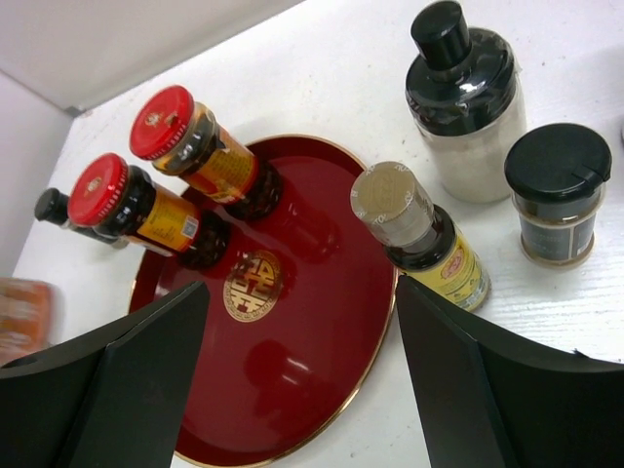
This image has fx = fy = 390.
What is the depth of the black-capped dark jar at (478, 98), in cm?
21.1
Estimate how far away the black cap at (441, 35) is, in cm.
18.1
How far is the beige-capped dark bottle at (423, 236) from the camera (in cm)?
18.4
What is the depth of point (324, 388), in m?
0.29
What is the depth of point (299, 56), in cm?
46.7
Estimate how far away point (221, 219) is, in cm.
40.4
